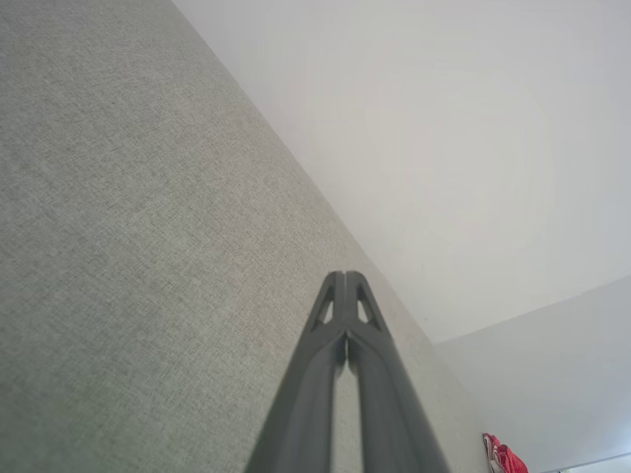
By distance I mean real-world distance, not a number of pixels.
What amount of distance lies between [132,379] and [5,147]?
12.7cm

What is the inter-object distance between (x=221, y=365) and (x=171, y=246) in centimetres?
7.7

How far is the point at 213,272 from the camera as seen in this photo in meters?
0.220

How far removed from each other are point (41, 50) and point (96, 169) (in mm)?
87

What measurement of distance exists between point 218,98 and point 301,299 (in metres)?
0.220

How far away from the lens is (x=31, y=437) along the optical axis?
0.422 feet

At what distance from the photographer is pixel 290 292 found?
0.268 m

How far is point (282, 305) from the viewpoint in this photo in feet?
0.836

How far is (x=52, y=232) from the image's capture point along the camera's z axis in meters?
0.161

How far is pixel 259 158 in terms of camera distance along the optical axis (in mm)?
342

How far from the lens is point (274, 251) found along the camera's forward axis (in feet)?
0.911

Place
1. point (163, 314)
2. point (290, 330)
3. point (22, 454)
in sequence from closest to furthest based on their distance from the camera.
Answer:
point (22, 454) → point (163, 314) → point (290, 330)

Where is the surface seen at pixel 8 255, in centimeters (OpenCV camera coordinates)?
(-13.0, 0.8, 14.5)

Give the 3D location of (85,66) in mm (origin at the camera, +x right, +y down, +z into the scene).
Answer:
(-153, -113, 220)

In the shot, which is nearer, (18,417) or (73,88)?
(18,417)

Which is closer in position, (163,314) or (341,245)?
(163,314)

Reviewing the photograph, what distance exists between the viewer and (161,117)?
250 mm

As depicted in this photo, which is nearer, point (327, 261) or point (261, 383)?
point (261, 383)

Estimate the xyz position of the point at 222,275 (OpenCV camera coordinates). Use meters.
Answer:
(-0.062, 0.026, 0.224)

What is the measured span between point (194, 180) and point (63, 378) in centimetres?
14.6

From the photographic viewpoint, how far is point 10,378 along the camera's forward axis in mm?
131

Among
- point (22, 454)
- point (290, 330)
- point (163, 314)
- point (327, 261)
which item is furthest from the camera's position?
point (327, 261)
